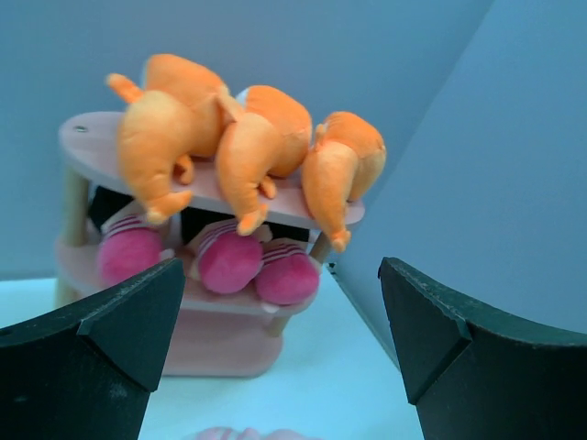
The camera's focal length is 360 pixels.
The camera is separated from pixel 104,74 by 49.3 centimetres.
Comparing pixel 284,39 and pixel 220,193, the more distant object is pixel 284,39.
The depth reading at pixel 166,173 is 35.5 centimetres.
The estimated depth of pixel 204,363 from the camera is 59.8 centimetres.
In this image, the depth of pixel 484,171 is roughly 70.8 centimetres.
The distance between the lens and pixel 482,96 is 71.6 centimetres.
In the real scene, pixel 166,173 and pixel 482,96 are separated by 65.4 centimetres, point to point.
